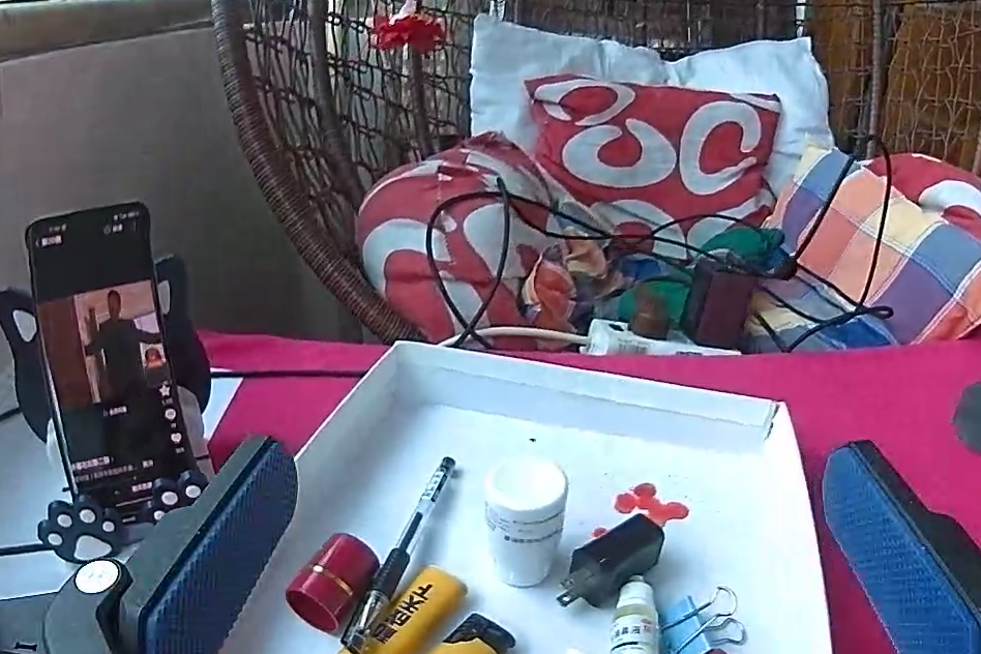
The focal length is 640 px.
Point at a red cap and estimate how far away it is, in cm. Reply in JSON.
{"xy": [330, 582], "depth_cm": 23.6}
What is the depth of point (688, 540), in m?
0.309
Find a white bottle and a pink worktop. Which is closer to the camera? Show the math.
White bottle: at (527, 519), depth ≈ 25.3 cm
Pink worktop: at (930, 392), depth ≈ 43.9 cm
Comparison: 25.3 < 43.9
Answer: white bottle
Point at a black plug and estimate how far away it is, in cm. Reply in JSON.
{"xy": [615, 556], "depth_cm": 26.3}
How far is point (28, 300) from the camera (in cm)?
24.5
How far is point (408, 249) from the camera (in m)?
0.494
